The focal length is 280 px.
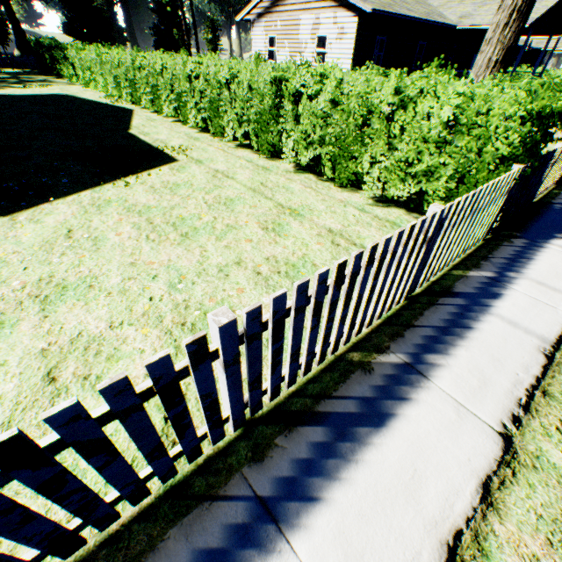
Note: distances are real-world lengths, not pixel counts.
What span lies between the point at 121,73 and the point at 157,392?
18.4m

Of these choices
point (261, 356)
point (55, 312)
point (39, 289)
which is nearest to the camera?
point (261, 356)

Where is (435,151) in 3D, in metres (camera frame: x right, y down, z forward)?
(2.63, -2.20, 4.77)

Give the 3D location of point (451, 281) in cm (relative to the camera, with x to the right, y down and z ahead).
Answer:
(234, 1, 385)

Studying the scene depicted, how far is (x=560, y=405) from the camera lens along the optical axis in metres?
2.49

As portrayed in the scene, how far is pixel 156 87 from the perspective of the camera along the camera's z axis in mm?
11781

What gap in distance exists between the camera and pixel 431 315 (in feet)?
10.9

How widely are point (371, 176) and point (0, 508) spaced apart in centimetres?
635

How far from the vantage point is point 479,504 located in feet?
6.29

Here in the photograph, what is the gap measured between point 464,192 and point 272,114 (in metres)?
5.09

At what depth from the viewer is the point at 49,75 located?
92.7ft

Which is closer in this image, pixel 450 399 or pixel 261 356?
pixel 261 356

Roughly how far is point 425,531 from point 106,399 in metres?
2.08

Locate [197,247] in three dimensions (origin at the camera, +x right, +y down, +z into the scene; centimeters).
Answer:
(-134, -54, 448)

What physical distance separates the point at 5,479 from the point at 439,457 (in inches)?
102

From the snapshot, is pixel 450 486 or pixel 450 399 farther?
pixel 450 399

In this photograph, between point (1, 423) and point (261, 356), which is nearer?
point (261, 356)

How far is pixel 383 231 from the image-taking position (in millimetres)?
5125

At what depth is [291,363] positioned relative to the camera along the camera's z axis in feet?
7.59

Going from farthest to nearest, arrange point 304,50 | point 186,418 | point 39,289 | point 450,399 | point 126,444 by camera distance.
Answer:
point 304,50
point 39,289
point 450,399
point 126,444
point 186,418

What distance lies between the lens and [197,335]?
1.44 meters

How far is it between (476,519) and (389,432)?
26.8 inches

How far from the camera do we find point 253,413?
2326 mm
